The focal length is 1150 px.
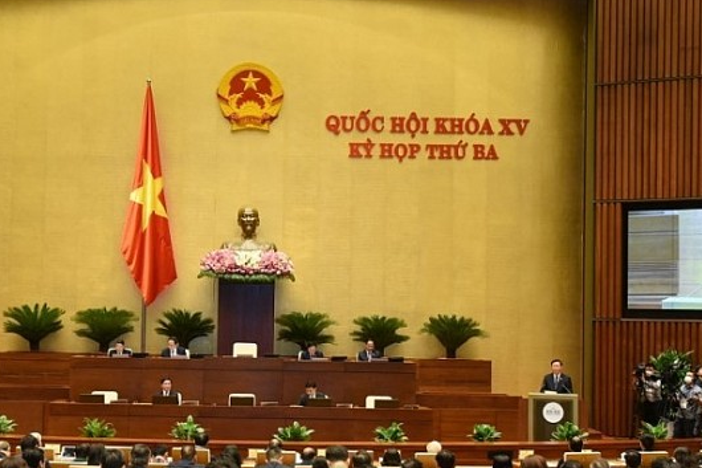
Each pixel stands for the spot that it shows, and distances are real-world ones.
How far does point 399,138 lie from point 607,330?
401 centimetres

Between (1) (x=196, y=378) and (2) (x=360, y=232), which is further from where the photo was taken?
(2) (x=360, y=232)

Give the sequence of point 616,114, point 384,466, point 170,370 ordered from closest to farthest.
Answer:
point 384,466
point 170,370
point 616,114

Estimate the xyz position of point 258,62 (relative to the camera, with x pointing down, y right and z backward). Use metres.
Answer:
(-2.49, -1.34, -16.82)

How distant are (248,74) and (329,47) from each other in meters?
1.25

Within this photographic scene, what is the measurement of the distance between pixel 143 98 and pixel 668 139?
288 inches

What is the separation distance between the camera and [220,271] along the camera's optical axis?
14.9 meters

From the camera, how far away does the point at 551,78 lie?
674 inches

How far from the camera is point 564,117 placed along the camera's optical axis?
56.1ft

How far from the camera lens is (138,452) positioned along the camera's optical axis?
746cm

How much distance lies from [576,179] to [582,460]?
7.42 meters

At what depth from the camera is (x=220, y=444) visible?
1153 cm

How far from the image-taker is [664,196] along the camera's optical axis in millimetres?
15695

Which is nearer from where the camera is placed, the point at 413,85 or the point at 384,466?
the point at 384,466

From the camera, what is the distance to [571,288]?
1701cm

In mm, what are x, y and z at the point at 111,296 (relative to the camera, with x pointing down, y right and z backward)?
(894, -3439, -16415)

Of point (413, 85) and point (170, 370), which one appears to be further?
point (413, 85)

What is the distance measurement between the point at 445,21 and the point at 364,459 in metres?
11.1

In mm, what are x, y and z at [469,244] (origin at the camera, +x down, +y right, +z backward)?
(156, 1713, -16902)

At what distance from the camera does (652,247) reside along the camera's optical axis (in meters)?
15.8

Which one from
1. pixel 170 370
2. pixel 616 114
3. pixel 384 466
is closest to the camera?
pixel 384 466

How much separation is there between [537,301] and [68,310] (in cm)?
677

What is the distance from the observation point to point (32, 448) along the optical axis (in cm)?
756
